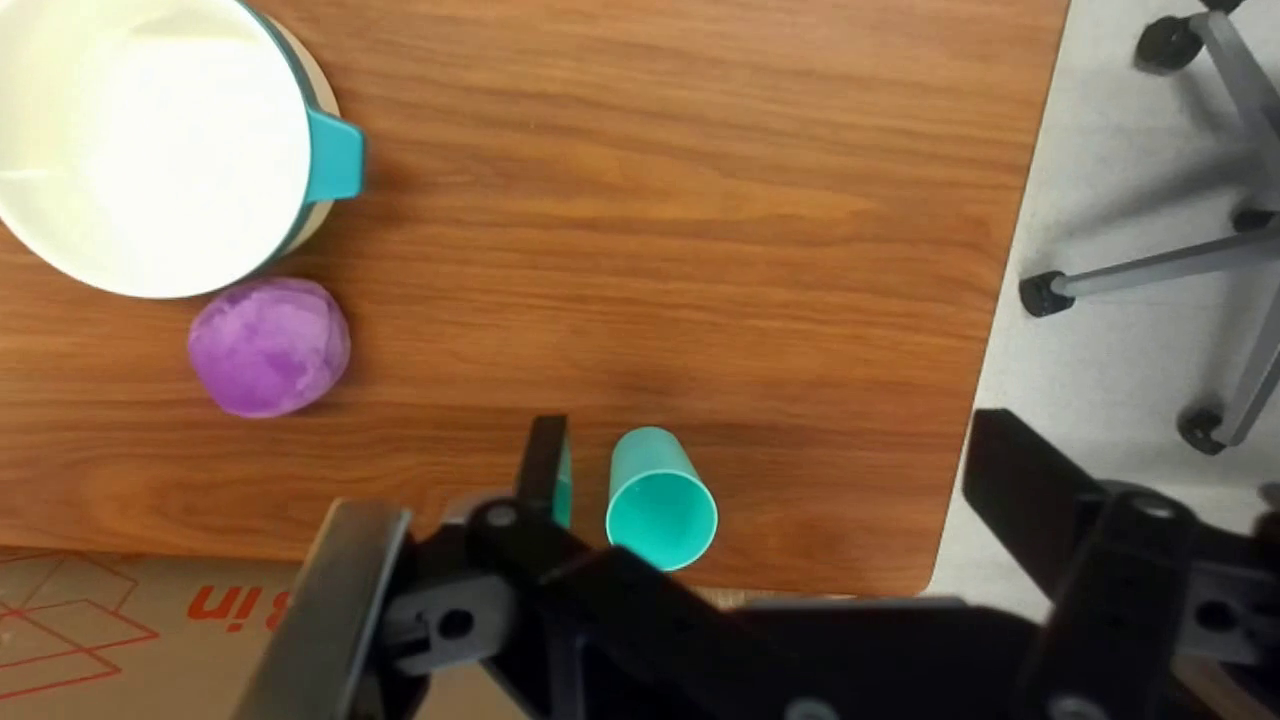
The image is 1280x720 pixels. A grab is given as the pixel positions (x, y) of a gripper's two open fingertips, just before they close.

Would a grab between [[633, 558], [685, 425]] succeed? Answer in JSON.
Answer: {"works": true}

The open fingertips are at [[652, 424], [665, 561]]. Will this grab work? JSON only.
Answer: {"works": true}

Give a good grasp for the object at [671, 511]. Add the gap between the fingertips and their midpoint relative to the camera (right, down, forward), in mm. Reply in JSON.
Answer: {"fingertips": [[656, 424], [665, 561]], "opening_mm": 73, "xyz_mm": [8, 63, 351]}

